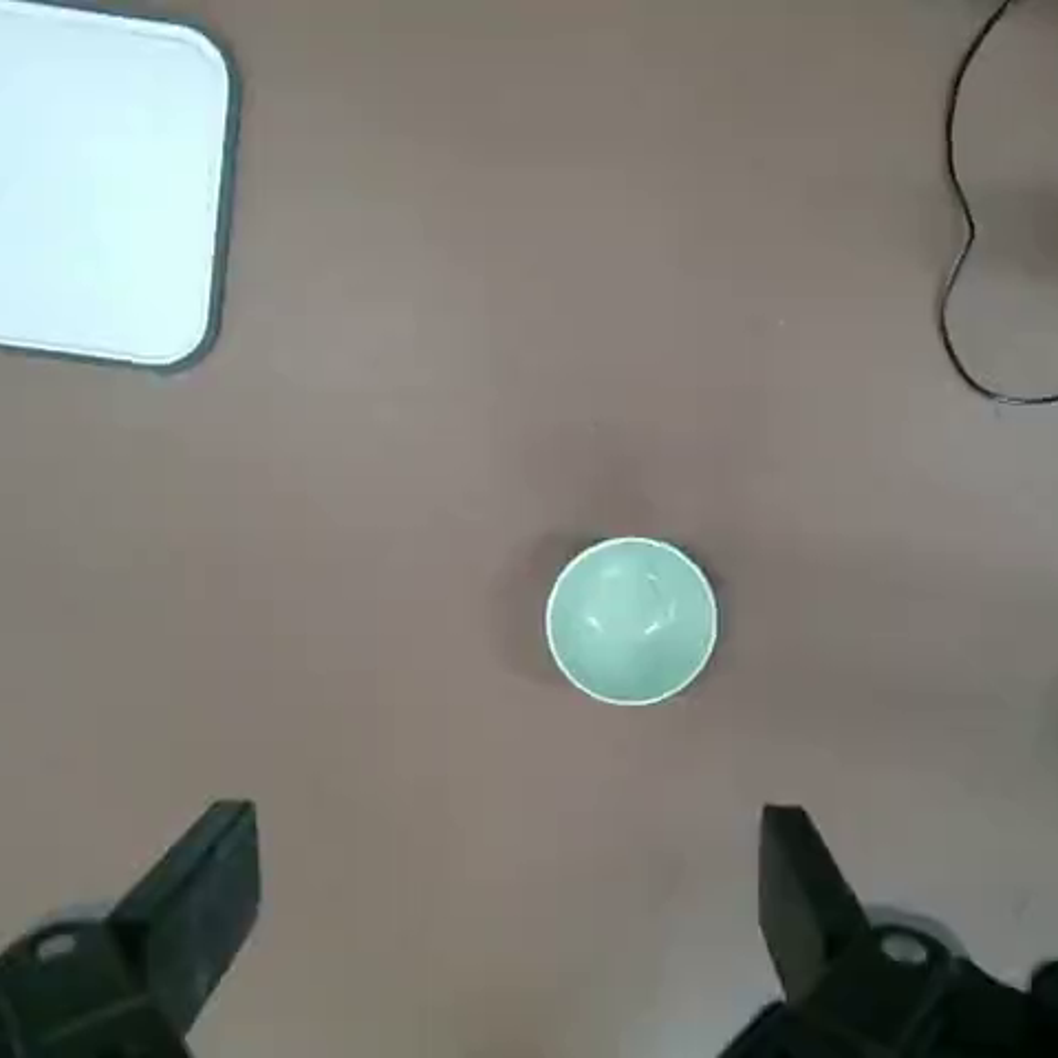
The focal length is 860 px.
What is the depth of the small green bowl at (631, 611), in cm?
61.7
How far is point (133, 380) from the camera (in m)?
0.635
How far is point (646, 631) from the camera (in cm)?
64.3
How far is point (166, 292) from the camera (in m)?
0.622
